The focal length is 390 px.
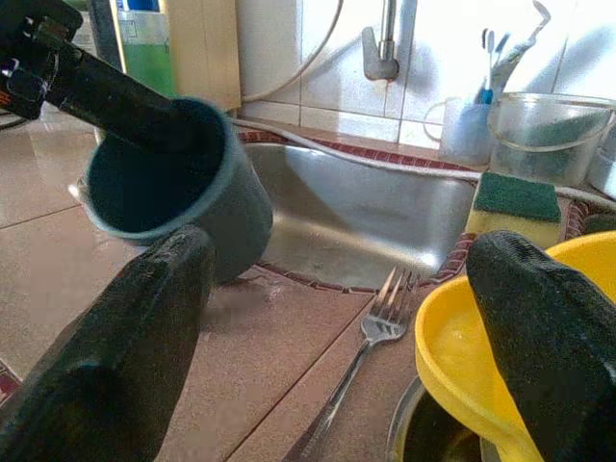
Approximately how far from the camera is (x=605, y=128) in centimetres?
39.7

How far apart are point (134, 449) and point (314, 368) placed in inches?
5.66

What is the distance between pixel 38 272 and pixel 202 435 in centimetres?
19.1

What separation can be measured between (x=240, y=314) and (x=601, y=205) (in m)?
0.394

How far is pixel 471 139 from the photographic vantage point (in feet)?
1.642

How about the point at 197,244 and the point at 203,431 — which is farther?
the point at 203,431

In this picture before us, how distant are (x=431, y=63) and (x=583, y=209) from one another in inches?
11.20

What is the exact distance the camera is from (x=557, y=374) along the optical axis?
0.066 meters

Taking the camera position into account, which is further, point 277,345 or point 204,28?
point 204,28

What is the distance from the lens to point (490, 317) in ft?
0.294

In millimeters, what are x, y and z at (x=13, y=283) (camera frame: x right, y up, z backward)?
(-201, -38, -262)

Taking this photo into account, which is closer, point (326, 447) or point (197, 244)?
point (197, 244)

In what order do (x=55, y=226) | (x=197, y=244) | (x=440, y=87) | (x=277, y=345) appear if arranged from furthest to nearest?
(x=440, y=87)
(x=55, y=226)
(x=277, y=345)
(x=197, y=244)

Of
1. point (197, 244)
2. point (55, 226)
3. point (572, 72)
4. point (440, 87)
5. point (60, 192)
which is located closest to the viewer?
point (197, 244)

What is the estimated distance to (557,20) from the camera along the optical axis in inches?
18.09

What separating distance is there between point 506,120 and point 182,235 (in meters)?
0.439

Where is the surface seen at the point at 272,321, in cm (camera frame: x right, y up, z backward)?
(-2.2, -5.5, -22.9)

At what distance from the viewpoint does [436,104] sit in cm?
56.9

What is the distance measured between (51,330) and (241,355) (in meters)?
0.114

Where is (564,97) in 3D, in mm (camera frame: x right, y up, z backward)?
(318, 162, -480)

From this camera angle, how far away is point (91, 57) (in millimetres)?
174

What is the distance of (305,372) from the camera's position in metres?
0.195

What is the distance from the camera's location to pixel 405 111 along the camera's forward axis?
1.962ft
